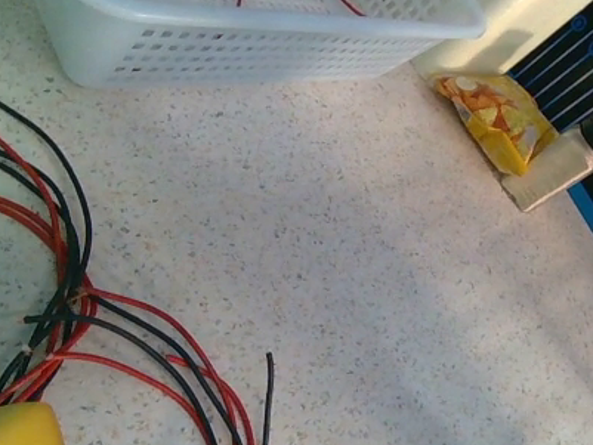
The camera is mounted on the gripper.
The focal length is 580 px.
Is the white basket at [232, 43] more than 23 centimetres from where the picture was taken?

yes

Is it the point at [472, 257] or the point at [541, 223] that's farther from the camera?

the point at [541, 223]

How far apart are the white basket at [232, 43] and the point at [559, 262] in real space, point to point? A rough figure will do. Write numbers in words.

thirty-eight centimetres

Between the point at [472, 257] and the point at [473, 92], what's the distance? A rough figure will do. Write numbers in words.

seventeen centimetres

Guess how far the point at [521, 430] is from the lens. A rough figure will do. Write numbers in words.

forty centimetres

